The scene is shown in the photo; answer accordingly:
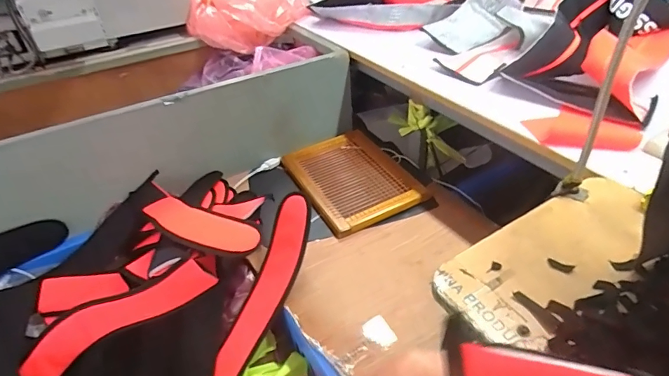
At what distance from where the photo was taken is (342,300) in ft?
2.765

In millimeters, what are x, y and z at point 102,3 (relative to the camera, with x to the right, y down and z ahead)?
(-668, -532, 1214)

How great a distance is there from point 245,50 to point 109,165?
48.6cm

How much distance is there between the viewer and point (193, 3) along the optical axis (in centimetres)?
121.3

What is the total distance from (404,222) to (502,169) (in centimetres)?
27.7

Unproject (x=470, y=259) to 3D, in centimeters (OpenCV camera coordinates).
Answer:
(16.2, 8.5, 49.1)

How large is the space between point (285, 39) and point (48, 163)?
0.686m

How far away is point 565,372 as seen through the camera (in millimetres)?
171

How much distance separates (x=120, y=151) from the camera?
890 millimetres

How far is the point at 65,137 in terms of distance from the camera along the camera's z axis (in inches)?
32.62

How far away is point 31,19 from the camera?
0.885 meters

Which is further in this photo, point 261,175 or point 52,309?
point 261,175

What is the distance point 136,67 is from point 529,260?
108.6cm

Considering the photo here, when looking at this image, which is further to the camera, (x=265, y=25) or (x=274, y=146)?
(x=265, y=25)

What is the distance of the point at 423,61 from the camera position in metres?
0.961

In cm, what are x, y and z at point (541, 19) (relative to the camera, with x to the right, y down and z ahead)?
(48.1, -39.1, 94.4)

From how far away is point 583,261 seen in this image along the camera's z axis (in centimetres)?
47.8

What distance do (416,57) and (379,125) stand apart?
29.6 cm

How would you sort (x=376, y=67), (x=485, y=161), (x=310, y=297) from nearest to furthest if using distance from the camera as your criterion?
(x=310, y=297) → (x=376, y=67) → (x=485, y=161)

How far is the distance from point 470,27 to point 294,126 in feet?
1.740

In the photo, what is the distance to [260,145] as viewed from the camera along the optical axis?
41.37 inches

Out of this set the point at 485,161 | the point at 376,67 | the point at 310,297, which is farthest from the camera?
the point at 485,161

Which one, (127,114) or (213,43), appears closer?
(127,114)
